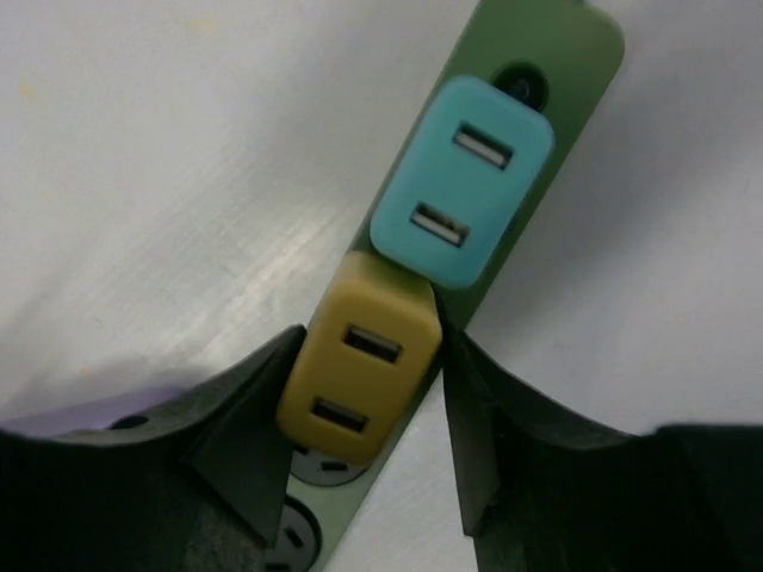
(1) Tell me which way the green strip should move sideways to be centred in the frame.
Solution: left
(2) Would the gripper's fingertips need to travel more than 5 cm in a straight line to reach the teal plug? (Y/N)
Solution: Y
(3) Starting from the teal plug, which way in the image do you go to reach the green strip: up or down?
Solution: up
